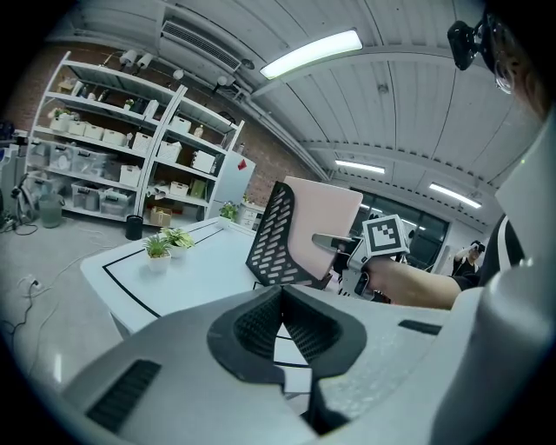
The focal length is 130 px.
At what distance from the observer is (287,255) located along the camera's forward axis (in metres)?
0.346

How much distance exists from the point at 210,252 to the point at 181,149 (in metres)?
2.049

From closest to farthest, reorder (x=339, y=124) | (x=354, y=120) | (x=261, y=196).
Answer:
(x=354, y=120) → (x=339, y=124) → (x=261, y=196)

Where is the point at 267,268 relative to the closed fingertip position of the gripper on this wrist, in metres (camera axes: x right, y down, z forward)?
(-0.045, 0.090, 0.277)

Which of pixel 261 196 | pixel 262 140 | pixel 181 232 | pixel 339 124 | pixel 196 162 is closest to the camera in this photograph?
pixel 181 232

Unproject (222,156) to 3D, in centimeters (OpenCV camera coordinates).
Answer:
(-90.1, -103.5, 188.1)

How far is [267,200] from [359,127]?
2745 mm

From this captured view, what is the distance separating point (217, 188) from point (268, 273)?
6.507 ft

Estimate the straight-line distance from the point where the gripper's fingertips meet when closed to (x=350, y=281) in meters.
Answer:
0.184

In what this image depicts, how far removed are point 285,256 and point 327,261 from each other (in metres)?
0.112

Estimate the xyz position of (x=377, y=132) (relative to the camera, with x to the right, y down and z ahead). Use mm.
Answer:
(1785, -1618, 1775)

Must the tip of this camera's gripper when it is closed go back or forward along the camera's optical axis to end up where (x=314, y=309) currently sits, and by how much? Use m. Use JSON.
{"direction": "back", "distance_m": 0.032}

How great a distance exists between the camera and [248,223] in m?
2.727

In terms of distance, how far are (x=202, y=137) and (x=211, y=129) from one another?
0.229m

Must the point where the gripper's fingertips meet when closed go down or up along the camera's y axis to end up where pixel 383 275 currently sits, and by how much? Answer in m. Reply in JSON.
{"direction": "down", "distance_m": 0.044}

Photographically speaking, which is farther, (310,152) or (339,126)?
(310,152)

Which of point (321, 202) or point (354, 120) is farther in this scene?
point (354, 120)

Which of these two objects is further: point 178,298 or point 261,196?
point 261,196

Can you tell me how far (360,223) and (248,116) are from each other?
14.529ft

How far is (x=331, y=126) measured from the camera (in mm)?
2290

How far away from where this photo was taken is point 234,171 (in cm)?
204.5

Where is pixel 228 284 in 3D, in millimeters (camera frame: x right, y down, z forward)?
(-135, 168, 315)

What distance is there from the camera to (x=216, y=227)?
0.672 metres

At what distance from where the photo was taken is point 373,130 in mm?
1798

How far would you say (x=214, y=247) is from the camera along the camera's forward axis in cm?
46.9

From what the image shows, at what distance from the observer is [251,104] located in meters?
1.891

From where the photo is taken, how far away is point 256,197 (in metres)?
3.309
